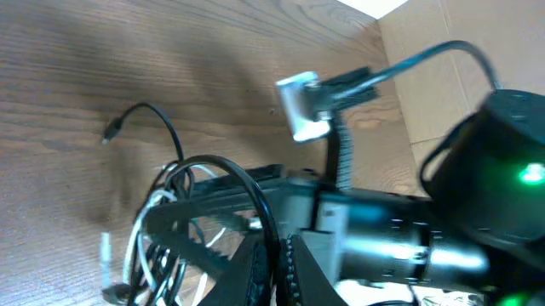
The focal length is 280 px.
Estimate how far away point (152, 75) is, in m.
0.35
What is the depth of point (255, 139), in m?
0.45
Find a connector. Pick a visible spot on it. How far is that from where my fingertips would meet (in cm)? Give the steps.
Where the fingertips would meet: pixel (271, 251), depth ≈ 9.5 cm
Connector: pixel (112, 130), depth ≈ 30.9 cm
Forward = object depth − fingertip depth = 30.9 − 9.5 = 21.4 cm
Right of the fingertips ≈ -18.1 cm
Down from the fingertips ≈ -6.0 cm
Total distance = √(forward² + right² + down²) = √(21.4² + (-18.1)² + (-6.0)²) = 28.7 cm
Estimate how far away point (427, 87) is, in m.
0.79
